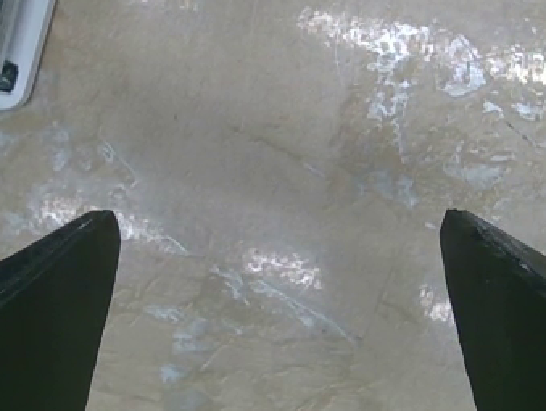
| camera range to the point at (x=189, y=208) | 27.7cm |
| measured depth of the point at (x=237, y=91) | 26.6cm |
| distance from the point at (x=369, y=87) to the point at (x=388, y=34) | 2.3cm |
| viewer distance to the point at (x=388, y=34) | 25.4cm |
